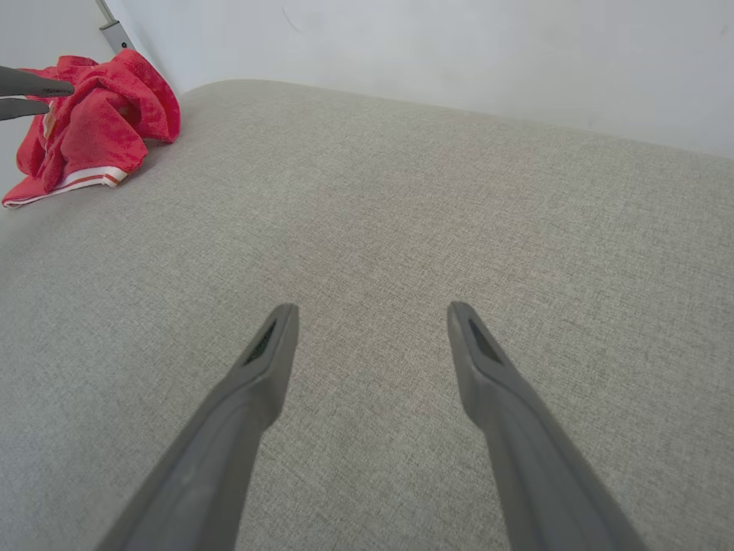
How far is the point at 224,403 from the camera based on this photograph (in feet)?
0.240

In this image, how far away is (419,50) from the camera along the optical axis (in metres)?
0.451

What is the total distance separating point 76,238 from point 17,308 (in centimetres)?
6.2

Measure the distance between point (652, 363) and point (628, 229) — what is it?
0.080m

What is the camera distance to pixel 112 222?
0.948 feet

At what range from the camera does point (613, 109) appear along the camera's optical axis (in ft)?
1.204

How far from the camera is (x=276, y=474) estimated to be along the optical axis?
148 mm

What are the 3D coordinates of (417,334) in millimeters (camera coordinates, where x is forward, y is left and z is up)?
(171, -23, -27)

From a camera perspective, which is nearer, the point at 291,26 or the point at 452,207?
the point at 452,207

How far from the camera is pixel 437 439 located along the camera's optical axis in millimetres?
142

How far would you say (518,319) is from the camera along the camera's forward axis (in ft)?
0.541

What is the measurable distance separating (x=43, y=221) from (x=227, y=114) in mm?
191

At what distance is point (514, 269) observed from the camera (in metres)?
0.183

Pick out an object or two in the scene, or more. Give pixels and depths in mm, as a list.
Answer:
- grey metal post [116, 35]: 781 mm
- plain white wall [508, 61]: 397 mm

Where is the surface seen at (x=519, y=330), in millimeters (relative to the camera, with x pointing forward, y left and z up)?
(162, -67, -24)

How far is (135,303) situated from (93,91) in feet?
0.727

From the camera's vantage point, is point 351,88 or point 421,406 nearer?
point 421,406
